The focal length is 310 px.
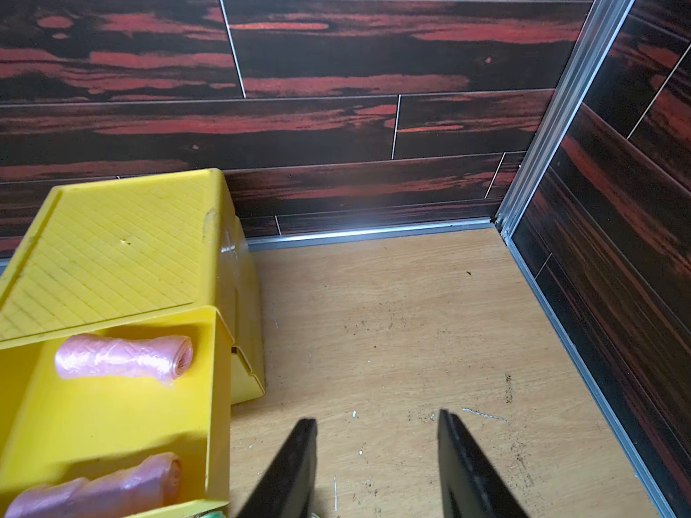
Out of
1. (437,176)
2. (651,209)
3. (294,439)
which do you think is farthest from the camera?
(437,176)

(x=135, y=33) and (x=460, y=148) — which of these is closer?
(x=135, y=33)

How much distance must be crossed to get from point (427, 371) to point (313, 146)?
385mm

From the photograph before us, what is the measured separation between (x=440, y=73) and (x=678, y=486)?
24.34 inches

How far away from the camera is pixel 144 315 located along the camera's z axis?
0.28 m

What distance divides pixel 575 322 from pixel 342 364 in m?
0.42

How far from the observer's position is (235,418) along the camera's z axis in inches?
17.27

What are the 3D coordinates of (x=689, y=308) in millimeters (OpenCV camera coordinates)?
(417, 56, 339)

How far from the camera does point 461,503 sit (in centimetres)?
6.7

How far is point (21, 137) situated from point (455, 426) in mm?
650

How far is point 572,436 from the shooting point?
40.6cm

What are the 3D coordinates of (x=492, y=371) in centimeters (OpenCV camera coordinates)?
(23.2, 16.4, 46.5)

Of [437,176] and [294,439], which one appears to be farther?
[437,176]

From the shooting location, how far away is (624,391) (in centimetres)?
43.5

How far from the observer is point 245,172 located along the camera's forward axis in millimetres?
543

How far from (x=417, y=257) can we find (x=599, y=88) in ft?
1.25

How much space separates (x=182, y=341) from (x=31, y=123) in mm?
397

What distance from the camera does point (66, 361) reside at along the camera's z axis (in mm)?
291

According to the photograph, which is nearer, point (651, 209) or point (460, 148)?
point (651, 209)

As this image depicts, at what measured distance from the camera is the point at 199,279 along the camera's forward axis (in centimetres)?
30.5

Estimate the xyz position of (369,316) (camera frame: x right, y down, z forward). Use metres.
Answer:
(0.045, 0.092, 0.532)

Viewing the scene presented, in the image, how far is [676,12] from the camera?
12.93 inches

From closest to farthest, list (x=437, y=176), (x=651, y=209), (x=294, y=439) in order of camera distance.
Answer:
(x=294, y=439) → (x=651, y=209) → (x=437, y=176)
